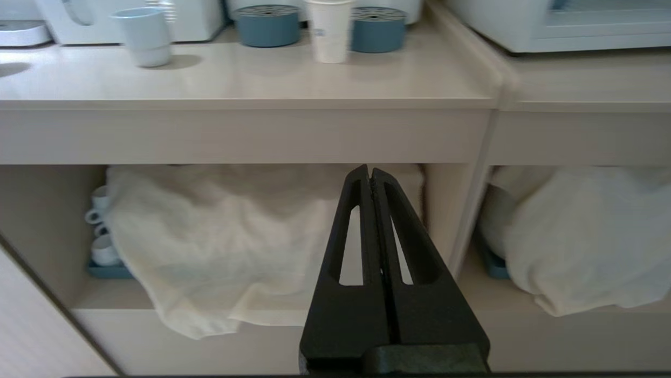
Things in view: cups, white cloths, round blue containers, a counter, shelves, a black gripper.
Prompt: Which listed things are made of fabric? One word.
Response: Cloths

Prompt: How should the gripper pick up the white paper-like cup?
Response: Grip it gently around its sides and keep it upright, so it isn't crushed or spilled.

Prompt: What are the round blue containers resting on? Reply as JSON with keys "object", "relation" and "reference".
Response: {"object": "round blue containers", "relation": "on", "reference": "counter"}

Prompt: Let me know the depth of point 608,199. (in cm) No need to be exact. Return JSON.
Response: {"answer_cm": 68}

